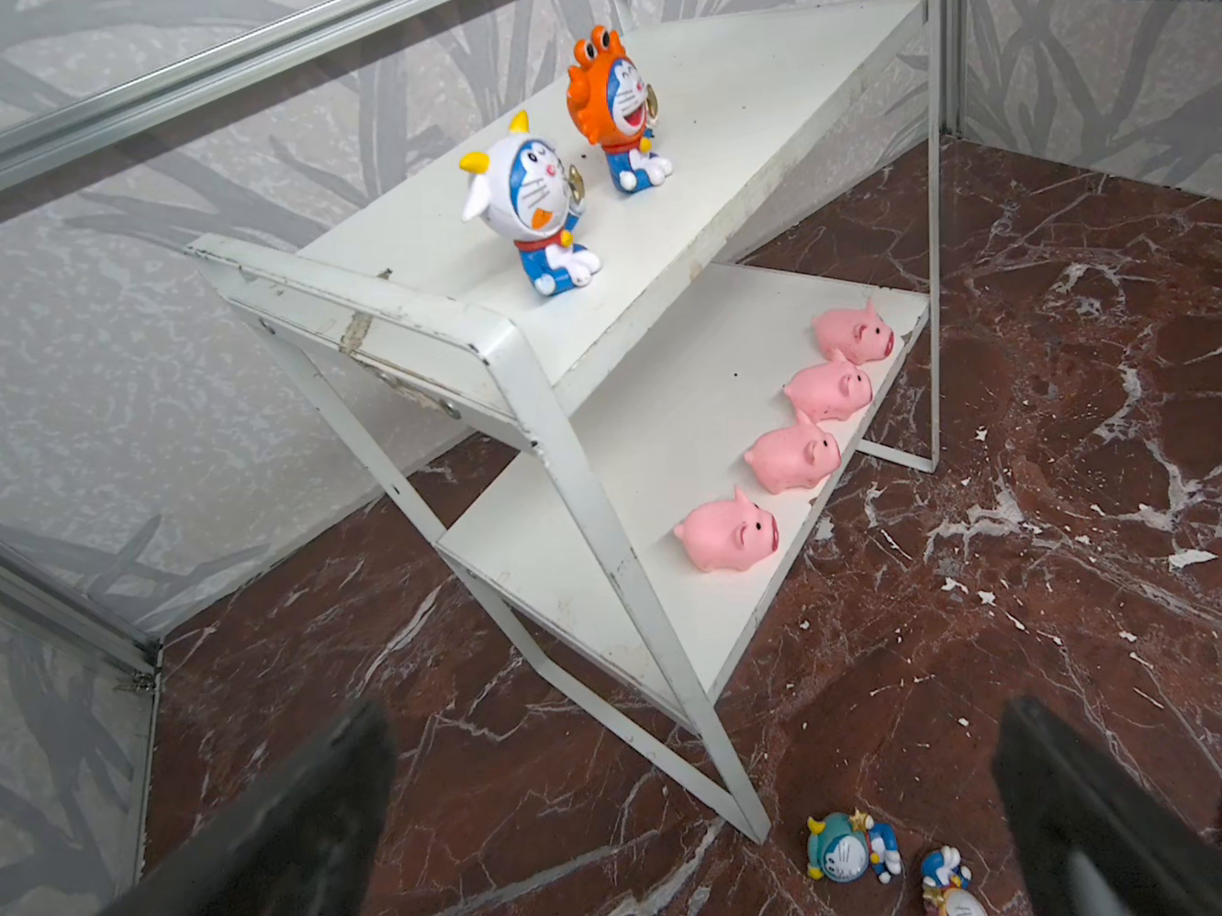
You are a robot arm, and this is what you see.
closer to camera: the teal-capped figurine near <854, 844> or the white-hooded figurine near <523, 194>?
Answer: the white-hooded figurine
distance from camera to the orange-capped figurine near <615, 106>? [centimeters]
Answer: 20.8 centimeters
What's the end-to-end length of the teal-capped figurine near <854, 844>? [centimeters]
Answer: 4.9 centimeters
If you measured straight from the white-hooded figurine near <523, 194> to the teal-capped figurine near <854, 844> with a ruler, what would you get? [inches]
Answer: 14.0 inches
